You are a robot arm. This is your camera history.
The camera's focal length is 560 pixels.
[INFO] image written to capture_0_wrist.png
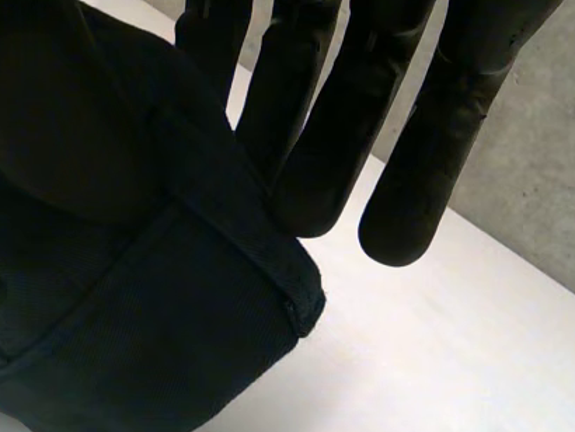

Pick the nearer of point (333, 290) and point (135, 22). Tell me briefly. Should be point (333, 290).
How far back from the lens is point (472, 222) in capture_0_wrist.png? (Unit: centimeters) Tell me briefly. Approximately 64.3cm.
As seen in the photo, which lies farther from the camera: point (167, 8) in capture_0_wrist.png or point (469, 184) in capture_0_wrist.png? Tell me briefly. Point (167, 8) in capture_0_wrist.png, it's more distant.
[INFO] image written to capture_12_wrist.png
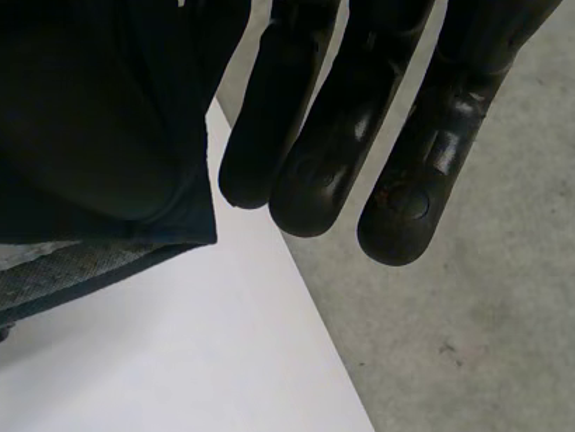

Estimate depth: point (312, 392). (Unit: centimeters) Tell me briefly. It's roughly 47.6cm from the lens.
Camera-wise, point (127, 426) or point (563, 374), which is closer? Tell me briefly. Point (127, 426) sits closer.
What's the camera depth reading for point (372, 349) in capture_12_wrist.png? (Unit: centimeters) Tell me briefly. Depth: 59.0cm.
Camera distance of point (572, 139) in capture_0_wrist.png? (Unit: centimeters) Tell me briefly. Somewhere near 58.5cm.
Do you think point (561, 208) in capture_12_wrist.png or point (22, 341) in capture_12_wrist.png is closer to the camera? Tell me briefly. Point (22, 341) in capture_12_wrist.png is nearer.
